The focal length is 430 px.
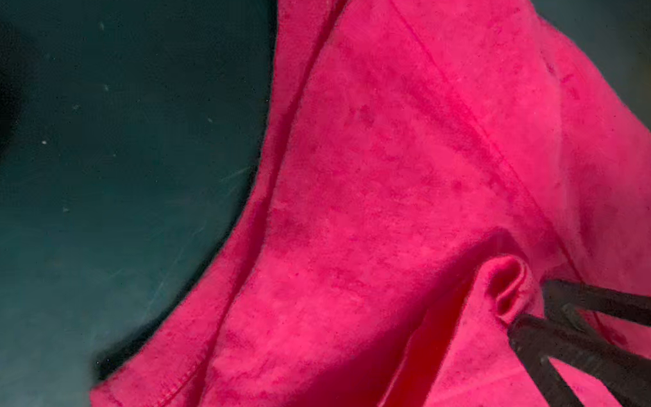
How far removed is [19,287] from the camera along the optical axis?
133 mm

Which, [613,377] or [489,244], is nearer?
[613,377]

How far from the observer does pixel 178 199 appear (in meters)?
0.149

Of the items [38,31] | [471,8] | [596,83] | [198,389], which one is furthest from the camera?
[596,83]

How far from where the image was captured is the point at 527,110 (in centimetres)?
19.0

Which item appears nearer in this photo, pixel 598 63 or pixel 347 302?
pixel 347 302

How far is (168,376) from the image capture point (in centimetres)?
14.8

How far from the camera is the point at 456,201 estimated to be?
7.44 inches

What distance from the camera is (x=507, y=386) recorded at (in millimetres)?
209

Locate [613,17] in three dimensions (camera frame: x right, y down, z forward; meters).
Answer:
(0.148, -0.089, 0.223)

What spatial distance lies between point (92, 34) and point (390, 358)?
6.09 inches

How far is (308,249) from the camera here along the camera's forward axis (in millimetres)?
162

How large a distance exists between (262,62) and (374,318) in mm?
104

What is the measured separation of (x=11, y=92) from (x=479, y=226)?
18.0cm

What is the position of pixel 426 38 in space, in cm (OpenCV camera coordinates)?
(4.1, -6.2, 17.5)

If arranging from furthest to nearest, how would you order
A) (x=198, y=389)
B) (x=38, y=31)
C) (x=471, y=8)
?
(x=471, y=8)
(x=198, y=389)
(x=38, y=31)

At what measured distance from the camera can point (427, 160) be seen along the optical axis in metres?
0.183

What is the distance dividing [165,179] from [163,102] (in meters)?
0.024

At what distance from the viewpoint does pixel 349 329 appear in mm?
173

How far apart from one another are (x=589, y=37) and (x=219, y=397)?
0.232 meters

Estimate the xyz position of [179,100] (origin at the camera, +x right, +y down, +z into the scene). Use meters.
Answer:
(-0.050, -0.033, 0.147)

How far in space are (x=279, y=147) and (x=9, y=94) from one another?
0.278 ft

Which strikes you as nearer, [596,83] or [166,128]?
[166,128]
